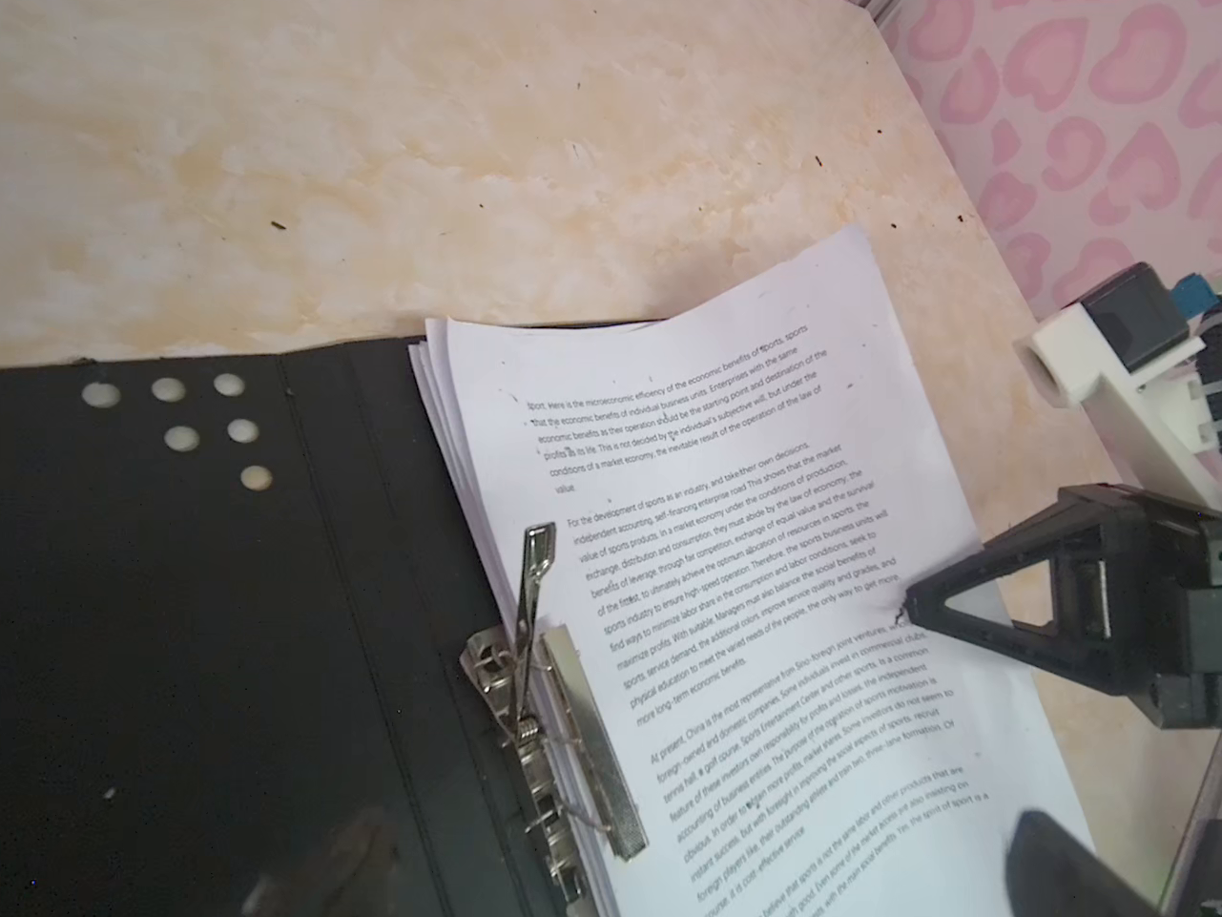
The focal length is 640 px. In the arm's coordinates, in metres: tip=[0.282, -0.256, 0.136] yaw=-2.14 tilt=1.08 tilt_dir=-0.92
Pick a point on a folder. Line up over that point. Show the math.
Folder: at (100, 651)
Where the gripper would land: (448, 859)
Gap right in the picture ~ -0.094 m
Gap up in the picture ~ 0.042 m
Picture right, in the arm's axes = (cos(yaw), sin(yaw)) = (cos(-2.14), sin(-2.14)) = (-0.539, -0.842)
Picture up, in the arm's axes = (-sin(yaw), cos(yaw)) = (0.842, -0.539)
Move = gap right * picture right + gap up * picture up = -0.094 * (-0.539, -0.842) + 0.042 * (0.842, -0.539) = (0.086, 0.057) m
Goal = tip + move = (0.282, -0.256) + (0.086, 0.057) = (0.368, -0.199) m
Distance to move = sqrt(0.086**2 + 0.057**2) = 0.103 m
Lined up before the move (within 0.02 m)? 0.103 >= 0.02, so no
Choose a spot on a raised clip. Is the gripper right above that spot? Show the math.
Raised clip: at (539, 694)
Where the gripper would land: (448, 859)
Gap right in the picture ~ 0.016 m
Gap up in the picture ~ 0.042 m
Picture right, in the arm's axes = (cos(yaw), sin(yaw)) = (cos(-2.14), sin(-2.14)) = (-0.539, -0.842)
Picture up, in the arm's axes = (-sin(yaw), cos(yaw)) = (0.842, -0.539)
Move = gap right * picture right + gap up * picture up = 0.016 * (-0.539, -0.842) + 0.042 * (0.842, -0.539) = (0.027, -0.036) m
Goal = tip + move = (0.282, -0.256) + (0.027, -0.036) = (0.309, -0.292) m
Distance to move = sqrt(0.027**2 + (-0.036)**2) = 0.045 m
Lined up (within 0.02 m)? 0.045 >= 0.02, so no
